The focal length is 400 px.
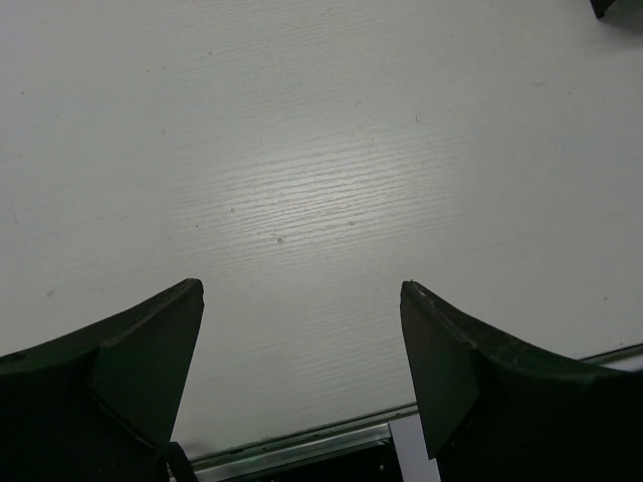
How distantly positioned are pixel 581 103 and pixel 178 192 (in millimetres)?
322

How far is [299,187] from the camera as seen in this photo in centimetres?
29.7

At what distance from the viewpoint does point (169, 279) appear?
286mm

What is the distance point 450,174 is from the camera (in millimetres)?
299

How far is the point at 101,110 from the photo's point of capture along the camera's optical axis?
30.6 centimetres

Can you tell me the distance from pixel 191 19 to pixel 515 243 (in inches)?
12.26

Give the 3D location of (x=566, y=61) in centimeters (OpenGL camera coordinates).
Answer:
(20.4, 14.8, -31.5)

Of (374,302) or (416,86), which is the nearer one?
(374,302)

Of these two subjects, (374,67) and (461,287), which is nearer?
(461,287)

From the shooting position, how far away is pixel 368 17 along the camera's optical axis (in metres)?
0.320

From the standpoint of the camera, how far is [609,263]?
289 mm

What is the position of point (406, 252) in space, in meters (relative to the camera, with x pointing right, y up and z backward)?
(0.068, -0.006, -0.290)

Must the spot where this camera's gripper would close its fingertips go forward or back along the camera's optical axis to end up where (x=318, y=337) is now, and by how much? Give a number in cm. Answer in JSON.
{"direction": "forward", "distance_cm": 13.1}

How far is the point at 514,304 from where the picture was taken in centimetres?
28.4

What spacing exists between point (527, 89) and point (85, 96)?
0.350 metres

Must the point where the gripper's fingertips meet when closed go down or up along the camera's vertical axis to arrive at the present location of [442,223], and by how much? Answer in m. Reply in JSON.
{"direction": "up", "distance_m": 0.033}

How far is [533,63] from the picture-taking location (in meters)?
0.314

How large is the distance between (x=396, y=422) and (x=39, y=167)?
32.4 centimetres

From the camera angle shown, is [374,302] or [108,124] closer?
[374,302]

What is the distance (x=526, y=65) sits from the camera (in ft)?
1.030

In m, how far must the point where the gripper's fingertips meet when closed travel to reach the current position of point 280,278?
0.139

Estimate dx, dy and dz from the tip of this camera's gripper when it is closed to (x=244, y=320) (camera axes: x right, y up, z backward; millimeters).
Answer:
(-44, -38, -132)

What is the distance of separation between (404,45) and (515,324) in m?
0.233

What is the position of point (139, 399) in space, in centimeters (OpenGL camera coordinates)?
(-4.4, -3.9, -9.8)
